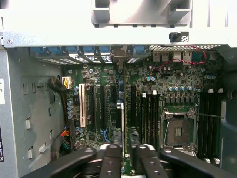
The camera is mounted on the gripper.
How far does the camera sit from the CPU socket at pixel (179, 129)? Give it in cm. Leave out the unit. 30.7
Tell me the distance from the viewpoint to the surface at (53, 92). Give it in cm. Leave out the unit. 25.4
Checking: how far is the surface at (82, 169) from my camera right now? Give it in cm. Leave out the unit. 9.1
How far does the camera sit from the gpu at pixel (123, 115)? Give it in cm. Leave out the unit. 22.8
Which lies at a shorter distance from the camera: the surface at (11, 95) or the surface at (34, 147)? surface at (11, 95)
